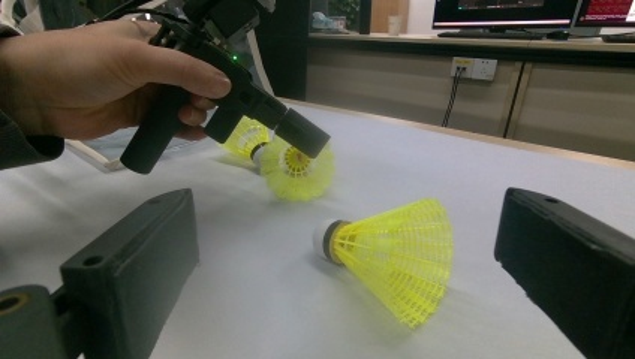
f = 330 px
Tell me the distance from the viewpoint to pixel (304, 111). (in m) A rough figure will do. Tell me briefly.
The distance from the camera to pixel (304, 111) is 0.56 metres.
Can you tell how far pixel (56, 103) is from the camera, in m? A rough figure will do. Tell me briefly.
Pixel (56, 103) appears at a camera distance of 0.20 metres.
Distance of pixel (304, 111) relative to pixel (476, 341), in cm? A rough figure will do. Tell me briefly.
The distance from pixel (476, 341) to pixel (304, 111) is 46 centimetres.
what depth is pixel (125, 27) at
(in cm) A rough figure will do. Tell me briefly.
Seen from the camera, pixel (125, 27) lies at a depth of 20 centimetres.
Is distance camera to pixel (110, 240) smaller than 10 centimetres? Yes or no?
yes
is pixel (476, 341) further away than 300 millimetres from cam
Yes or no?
no
